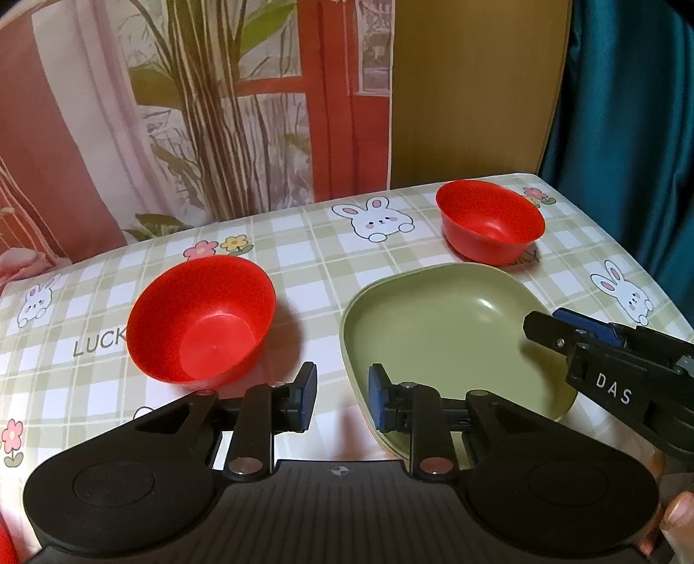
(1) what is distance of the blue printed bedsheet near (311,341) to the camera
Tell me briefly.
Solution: I can't spot any blue printed bedsheet.
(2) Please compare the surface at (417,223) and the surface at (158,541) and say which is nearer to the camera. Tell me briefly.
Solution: The surface at (158,541) is nearer the lens.
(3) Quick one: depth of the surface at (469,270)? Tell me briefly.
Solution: I'd say 0.226 meters.
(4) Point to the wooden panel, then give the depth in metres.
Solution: (473,86), 0.383 meters
